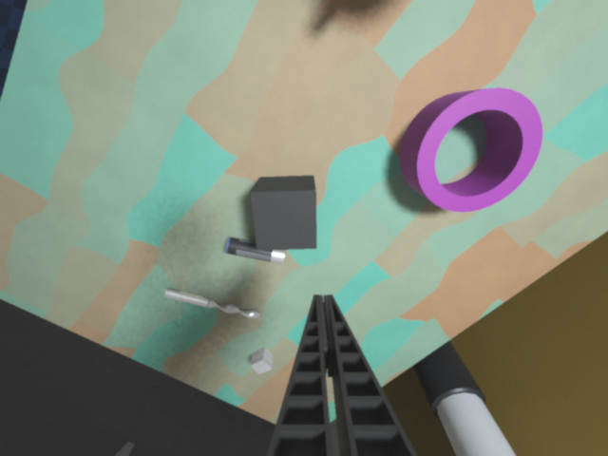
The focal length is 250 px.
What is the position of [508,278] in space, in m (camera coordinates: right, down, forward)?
(0.277, 0.069, 0.342)

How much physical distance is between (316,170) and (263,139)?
2.60 inches

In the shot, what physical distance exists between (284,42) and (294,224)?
168 millimetres

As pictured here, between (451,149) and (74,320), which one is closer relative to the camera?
(451,149)

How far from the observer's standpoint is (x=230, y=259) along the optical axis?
0.330 m

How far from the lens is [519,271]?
33.7cm

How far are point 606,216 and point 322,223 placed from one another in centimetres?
34.1

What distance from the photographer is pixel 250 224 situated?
30.9 cm

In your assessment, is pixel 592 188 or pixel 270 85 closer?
pixel 270 85

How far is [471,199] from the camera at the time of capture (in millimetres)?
245

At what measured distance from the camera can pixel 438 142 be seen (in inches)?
8.77

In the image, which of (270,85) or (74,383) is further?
(74,383)

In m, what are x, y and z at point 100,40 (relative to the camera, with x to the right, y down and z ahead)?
(-0.187, -0.172, 0.232)

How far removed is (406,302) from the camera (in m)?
0.359

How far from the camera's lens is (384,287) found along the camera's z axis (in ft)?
1.142

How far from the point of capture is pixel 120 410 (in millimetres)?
1597

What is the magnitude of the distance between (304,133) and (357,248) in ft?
0.504
